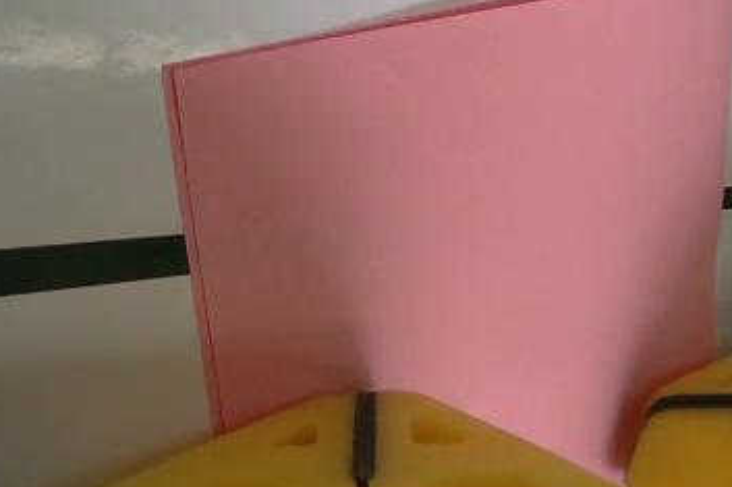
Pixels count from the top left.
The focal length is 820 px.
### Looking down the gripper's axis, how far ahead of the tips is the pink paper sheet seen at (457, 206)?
1 cm.

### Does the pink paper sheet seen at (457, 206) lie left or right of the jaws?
Right.

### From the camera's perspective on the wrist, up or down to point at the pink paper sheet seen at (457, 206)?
Up.

